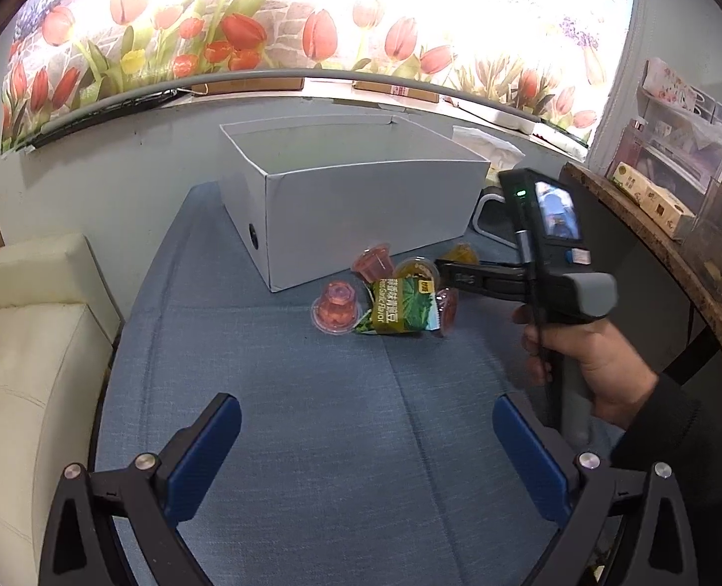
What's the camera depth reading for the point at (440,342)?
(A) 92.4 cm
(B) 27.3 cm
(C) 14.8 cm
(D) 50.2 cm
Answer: (B)
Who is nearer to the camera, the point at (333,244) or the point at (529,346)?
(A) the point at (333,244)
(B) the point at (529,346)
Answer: (B)
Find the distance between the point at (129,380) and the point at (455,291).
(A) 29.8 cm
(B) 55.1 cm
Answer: (A)
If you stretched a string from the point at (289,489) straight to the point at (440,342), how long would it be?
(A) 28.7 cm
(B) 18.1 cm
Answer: (B)
